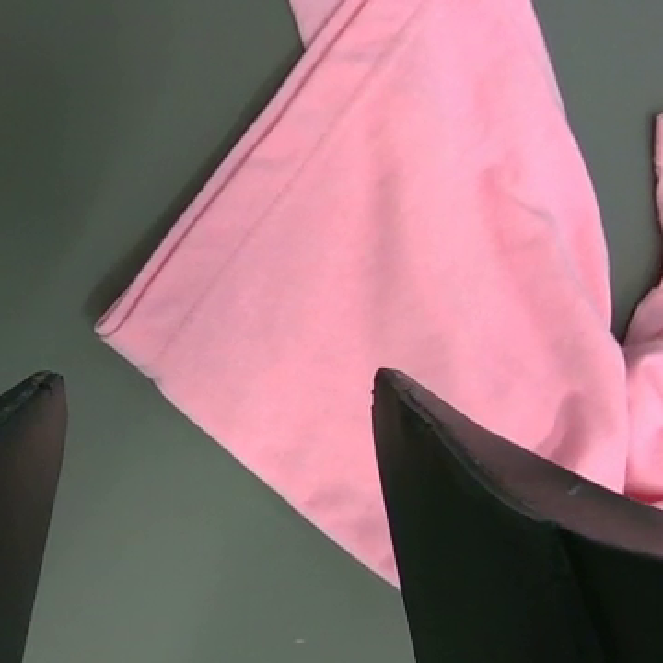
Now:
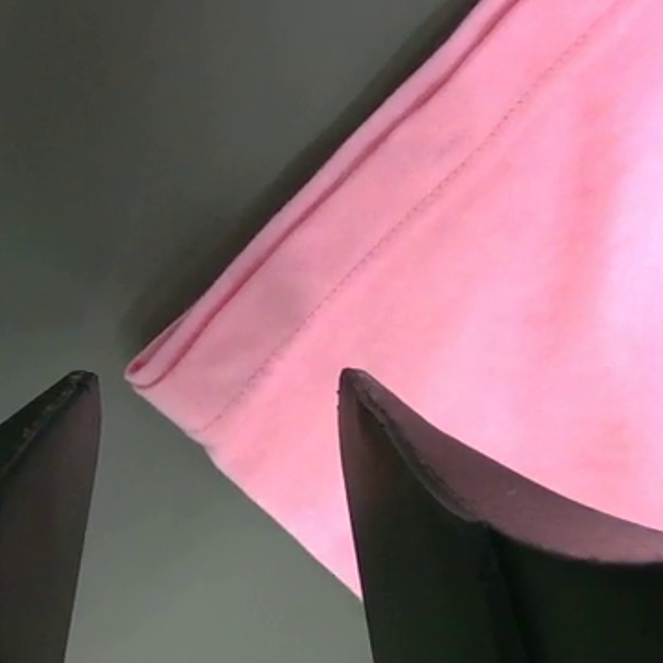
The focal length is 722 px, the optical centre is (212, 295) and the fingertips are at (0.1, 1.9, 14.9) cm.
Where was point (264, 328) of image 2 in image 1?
[186, 288]
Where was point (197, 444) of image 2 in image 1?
[147, 377]
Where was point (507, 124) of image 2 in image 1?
[323, 142]
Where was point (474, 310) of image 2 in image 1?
[326, 268]
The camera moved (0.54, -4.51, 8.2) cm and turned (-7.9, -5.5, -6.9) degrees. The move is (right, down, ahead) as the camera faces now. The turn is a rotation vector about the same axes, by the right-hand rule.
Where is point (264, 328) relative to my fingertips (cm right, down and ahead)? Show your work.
Match in image 1: (186, 288)
Lens distortion: small
With the camera's turn undone = (186, 288) rotated by (7.9, 5.5, 6.9) degrees = (263, 189)
Shift in y = 189 - 328 = -139 px
Pixels from centre = 189 - 295 = -106 px
Depth = (focal length * move down - pixels from centre * move ahead) / shift = (722 * (-4.51) - (-106) * 8.2) / (-139) = (-3256.22 - (-869.2)) / (-139) = -2387.02 / (-139) = 17.2 cm
Right of the camera = (x - centre x) * depth / focal length = (264 - 212) * 17.2 / 722 = 1.2 cm
Down from the camera = (y - centre y) * depth / focal length = (328 - 295) * 17.2 / 722 = 0.8 cm
Offset = (right, down, depth) - fingertips = (1.2, 0.8, 17.2) - (0.1, 1.9, 14.9) = (1.1, -1.1, 2.3) cm
Between the fingers? no
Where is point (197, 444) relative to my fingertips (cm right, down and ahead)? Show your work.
Match in image 1: (147, 377)
Lens distortion: small
With the camera's turn undone = (147, 377) rotated by (7.9, 5.5, 6.9) degrees = (213, 273)
Shift in y = 273 - 444 = -171 px
Pixels from centre = 273 - 295 = -22 px
Depth = (focal length * move down - pixels from centre * move ahead) / shift = (722 * (-4.51) - (-22) * 8.2) / (-171) = (-3256.22 - (-180.4)) / (-171) = -3075.82 / (-171) = 18.0 cm
Right of the camera = (x - centre x) * depth / focal length = (197 - 212) * 18.0 / 722 = -0.4 cm
Down from the camera = (y - centre y) * depth / focal length = (444 - 295) * 18.0 / 722 = 3.7 cm
Offset = (right, down, depth) - fingertips = (-0.4, 3.7, 18.0) - (0.1, 1.9, 14.9) = (-0.5, 1.8, 3.1) cm
Between the fingers? no
